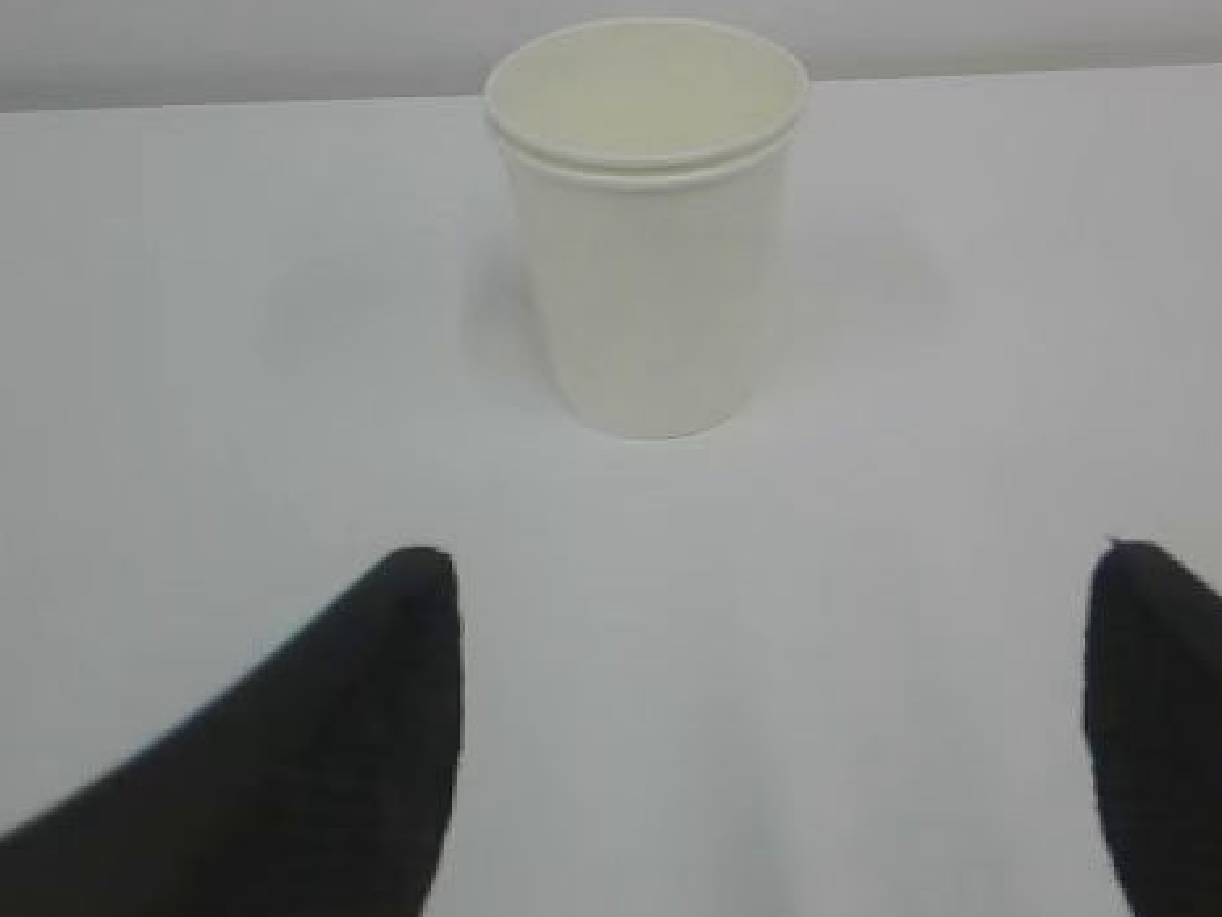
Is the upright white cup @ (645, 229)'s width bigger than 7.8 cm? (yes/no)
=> No.
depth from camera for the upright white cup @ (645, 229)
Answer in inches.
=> 10.9 in.
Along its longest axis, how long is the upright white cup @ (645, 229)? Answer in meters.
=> 0.101 m.
